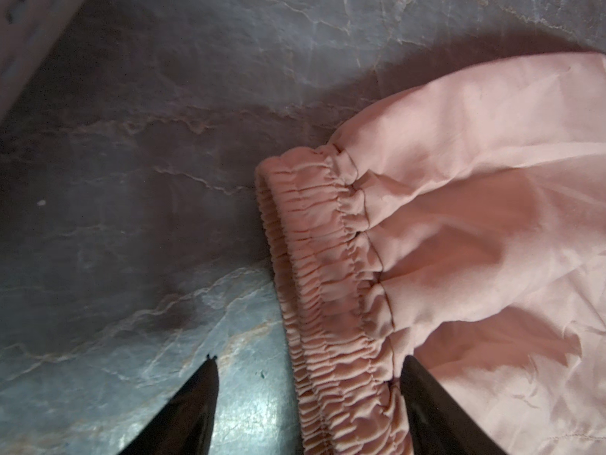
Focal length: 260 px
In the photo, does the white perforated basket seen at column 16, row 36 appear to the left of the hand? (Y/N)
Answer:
Y
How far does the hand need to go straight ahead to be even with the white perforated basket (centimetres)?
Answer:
4.4 cm
